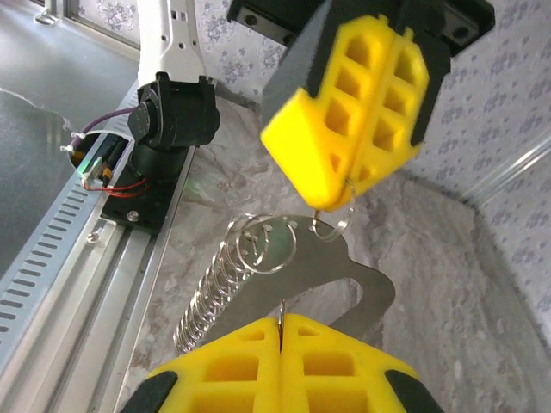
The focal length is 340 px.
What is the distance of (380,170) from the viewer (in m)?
0.116

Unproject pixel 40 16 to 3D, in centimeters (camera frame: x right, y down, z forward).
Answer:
(-39.7, -31.9, 55.9)

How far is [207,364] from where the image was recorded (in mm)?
68

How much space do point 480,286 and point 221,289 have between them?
678 millimetres

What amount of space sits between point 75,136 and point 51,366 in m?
0.287

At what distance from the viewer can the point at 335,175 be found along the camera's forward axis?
111 millimetres

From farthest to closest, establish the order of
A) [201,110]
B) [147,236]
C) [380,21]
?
[147,236], [201,110], [380,21]

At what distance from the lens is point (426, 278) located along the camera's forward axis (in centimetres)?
59.3

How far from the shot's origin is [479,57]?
64.4 cm

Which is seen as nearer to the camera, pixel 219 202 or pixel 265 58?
pixel 219 202

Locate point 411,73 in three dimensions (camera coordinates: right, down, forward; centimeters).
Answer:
(4.9, -4.8, 12.0)

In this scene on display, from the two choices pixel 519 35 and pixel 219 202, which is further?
pixel 519 35

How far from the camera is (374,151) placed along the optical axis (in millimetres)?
114

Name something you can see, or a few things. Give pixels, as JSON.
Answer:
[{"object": "silver plate", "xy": [344, 275]}]

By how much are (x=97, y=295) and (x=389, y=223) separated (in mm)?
510

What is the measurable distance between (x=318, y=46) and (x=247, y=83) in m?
0.633

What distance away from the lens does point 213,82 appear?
2.270 ft

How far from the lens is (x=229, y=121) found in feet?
2.036
